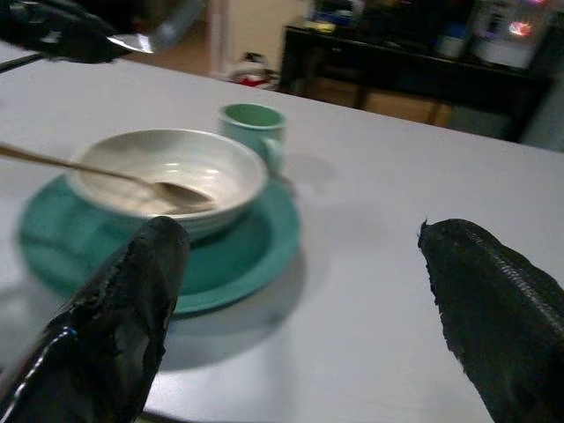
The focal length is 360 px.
Q1. Please tell me the depth of the spot at pixel (250,276) as seen from the camera.
Options: 10.6 in | 6.8 in
A1. 10.6 in

Q2. From where this photo was taken, how far away is the spot at pixel (340,364)?
Options: 40.5 in | 19.8 in | 9.7 in | 4.7 in
A2. 9.7 in

Q3. Estimate how far the spot at pixel (151,316) lies from the spot at pixel (29,225) in the physical scene.
Options: 10.2 in | 21.8 in | 14.9 in
A3. 10.2 in

